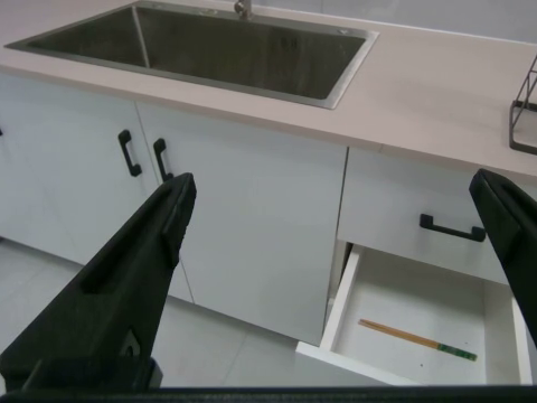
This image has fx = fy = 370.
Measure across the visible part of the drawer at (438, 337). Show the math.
True size ≈ 32.8 cm
Edge pixels: (332, 309), (529, 362)
Size in pixels = √((529 - 332)² + (362 - 309)²) = 204 px
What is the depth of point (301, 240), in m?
0.732
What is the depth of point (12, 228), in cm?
109.1
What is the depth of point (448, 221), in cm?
60.0
